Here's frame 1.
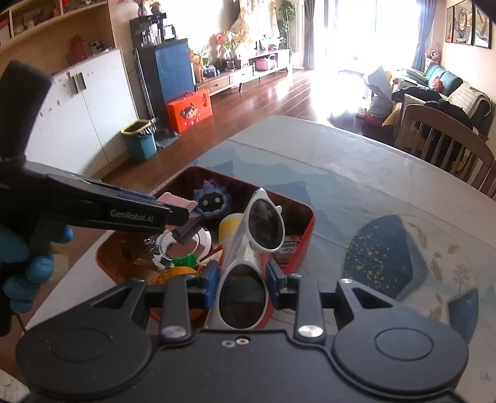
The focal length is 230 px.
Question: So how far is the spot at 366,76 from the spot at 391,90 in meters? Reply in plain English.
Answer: The distance separating the spot at 366,76 and the spot at 391,90 is roughly 0.31 m.

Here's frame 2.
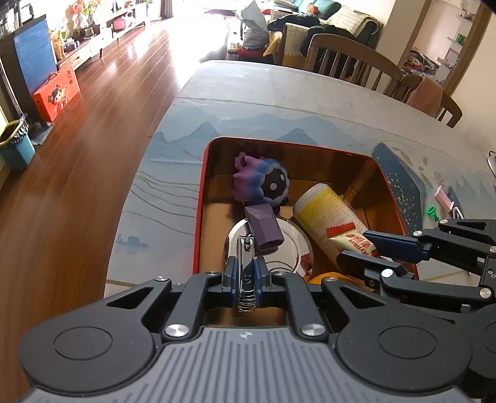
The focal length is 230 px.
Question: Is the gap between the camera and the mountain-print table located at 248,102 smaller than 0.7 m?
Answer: Yep.

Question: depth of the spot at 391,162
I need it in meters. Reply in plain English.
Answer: The spot at 391,162 lies at roughly 0.33 m from the camera.

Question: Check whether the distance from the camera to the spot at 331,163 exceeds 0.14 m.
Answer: Yep.

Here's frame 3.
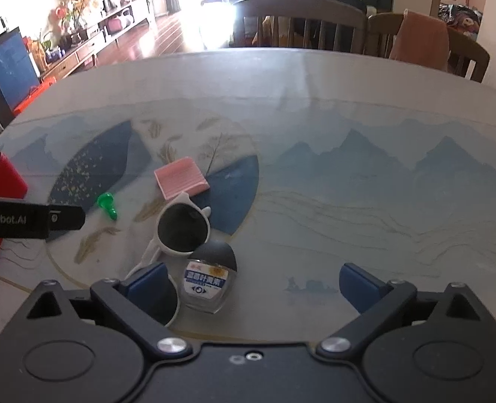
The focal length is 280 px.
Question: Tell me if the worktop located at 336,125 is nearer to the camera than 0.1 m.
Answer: Nope.

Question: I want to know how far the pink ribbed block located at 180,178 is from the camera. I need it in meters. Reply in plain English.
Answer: Relative to the camera, the pink ribbed block located at 180,178 sits at a depth of 0.25 m.

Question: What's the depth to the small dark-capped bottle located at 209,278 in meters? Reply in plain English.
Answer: The small dark-capped bottle located at 209,278 sits 0.18 m from the camera.

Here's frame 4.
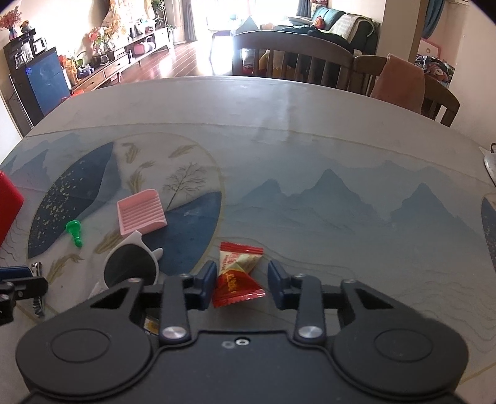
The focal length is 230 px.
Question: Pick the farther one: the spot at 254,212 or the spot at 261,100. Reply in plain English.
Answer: Of the spot at 254,212 and the spot at 261,100, the more remote from the camera is the spot at 261,100.

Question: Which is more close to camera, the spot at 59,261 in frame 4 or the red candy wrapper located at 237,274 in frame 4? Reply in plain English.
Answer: Looking at the spot at 59,261 in frame 4 and the red candy wrapper located at 237,274 in frame 4, the camera sits closer to the red candy wrapper located at 237,274 in frame 4.

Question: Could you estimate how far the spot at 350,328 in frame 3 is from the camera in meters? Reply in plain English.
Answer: Judging by eye, the spot at 350,328 in frame 3 is 0.06 m from the camera.

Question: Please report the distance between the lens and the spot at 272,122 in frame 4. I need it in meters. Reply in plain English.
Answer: From where the picture was taken, the spot at 272,122 in frame 4 is about 0.29 m away.

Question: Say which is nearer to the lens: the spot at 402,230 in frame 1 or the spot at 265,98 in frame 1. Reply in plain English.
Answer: Of the spot at 402,230 in frame 1 and the spot at 265,98 in frame 1, the camera is closer to the spot at 402,230 in frame 1.

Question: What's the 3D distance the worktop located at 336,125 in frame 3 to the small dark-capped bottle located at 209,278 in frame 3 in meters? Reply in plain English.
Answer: distance from the worktop located at 336,125 in frame 3 to the small dark-capped bottle located at 209,278 in frame 3 is roughly 0.22 m

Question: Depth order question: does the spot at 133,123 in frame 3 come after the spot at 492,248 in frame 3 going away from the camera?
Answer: Yep.

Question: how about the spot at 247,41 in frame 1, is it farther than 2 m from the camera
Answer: Yep.

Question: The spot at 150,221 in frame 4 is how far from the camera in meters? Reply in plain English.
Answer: The distance between the lens and the spot at 150,221 in frame 4 is 0.19 m.

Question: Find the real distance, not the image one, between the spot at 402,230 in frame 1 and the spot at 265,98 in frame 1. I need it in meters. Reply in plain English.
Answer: The actual distance between the spot at 402,230 in frame 1 and the spot at 265,98 in frame 1 is close to 2.87 m.

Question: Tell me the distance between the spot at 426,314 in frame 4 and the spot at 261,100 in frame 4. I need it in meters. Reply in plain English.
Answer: From the spot at 426,314 in frame 4 to the spot at 261,100 in frame 4 it is 0.35 m.

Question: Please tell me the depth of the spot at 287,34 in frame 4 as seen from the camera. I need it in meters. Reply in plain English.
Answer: The photo places the spot at 287,34 in frame 4 at a depth of 0.63 m.

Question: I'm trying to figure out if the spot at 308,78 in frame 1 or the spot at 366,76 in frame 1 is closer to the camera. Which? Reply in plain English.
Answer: The nearer to the camera, of the spot at 308,78 in frame 1 and the spot at 366,76 in frame 1, is the spot at 366,76 in frame 1.

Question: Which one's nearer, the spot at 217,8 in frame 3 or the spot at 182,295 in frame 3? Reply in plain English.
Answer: The spot at 217,8 in frame 3 and the spot at 182,295 in frame 3 differ in depth, and the closer of them is the spot at 182,295 in frame 3.

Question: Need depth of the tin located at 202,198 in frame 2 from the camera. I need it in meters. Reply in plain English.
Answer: The camera is separated from the tin located at 202,198 in frame 2 by 0.17 m.

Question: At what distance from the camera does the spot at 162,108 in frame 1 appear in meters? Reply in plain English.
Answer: The distance between the camera and the spot at 162,108 in frame 1 comes out to 1.91 m.

